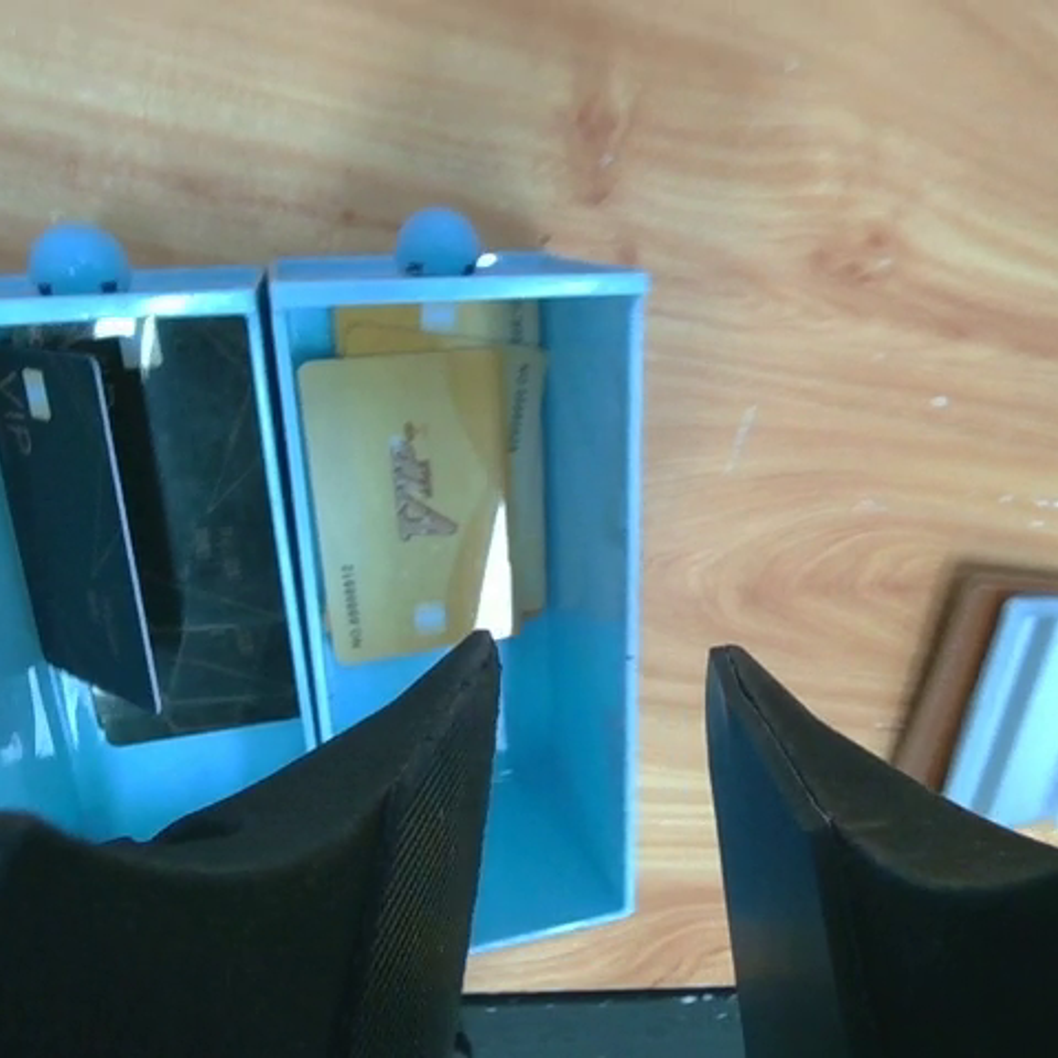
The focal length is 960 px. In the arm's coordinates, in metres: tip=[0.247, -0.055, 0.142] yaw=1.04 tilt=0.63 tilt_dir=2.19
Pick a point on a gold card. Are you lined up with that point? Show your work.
Gold card: pixel (400, 413)
Where the gripper would land if lowered straight down: (480, 472)
Error right in the picture ≈ -0.021 m
Error up in the picture ≈ 0.018 m
Picture right, in the arm's axes = (cos(yaw), sin(yaw)) = (cos(1.04), sin(1.04)) = (0.506, 0.862)
Picture up, in the arm's axes = (-sin(yaw), cos(yaw)) = (-0.862, 0.506)
Move = error right · picture right + error up · picture up = -0.021 · (0.506, 0.862) + 0.018 · (-0.862, 0.506) = (-0.026, -0.009) m
Target = tip + move = (0.247, -0.055) + (-0.026, -0.009) = (0.221, -0.064) m
Distance to move = √((-0.026)² + (-0.009)²) = 0.028 m
Lined up (within 0.02 m)? 0.028 ≥ 0.02, so no
